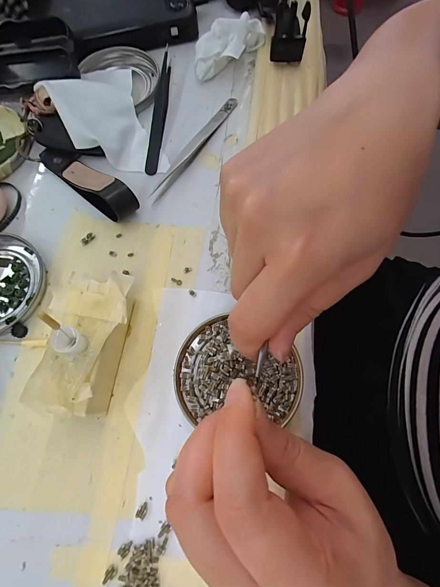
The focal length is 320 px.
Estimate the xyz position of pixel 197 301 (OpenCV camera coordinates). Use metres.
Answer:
(-0.017, 0.005, 0.229)

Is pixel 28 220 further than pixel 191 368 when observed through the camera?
Yes

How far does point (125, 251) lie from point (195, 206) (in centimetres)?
6.6

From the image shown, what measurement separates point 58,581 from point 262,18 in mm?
463

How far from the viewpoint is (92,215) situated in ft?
0.831

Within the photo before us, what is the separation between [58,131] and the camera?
256 mm

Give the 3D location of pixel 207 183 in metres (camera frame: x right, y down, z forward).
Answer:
(-0.011, -0.091, 0.259)

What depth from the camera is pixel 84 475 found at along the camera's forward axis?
19.9cm

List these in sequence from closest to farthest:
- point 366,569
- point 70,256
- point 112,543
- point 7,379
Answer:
point 366,569 < point 112,543 < point 7,379 < point 70,256

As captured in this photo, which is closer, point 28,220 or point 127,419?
point 127,419

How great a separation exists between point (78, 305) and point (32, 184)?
13.7cm

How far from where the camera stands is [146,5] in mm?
291

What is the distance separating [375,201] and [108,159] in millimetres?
224

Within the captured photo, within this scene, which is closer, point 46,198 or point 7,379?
point 7,379

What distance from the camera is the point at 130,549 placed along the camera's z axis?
7.30 inches

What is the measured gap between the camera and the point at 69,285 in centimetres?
20.1

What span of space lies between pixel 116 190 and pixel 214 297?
4.17 inches

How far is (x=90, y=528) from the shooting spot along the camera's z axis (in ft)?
0.626

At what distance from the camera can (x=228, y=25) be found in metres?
0.289

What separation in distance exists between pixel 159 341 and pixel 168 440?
6.2cm

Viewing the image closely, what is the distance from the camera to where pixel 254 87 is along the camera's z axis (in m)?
0.285

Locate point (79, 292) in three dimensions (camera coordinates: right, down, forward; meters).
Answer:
(-0.088, -0.001, 0.199)

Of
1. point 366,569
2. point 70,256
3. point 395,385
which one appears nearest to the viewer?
point 366,569
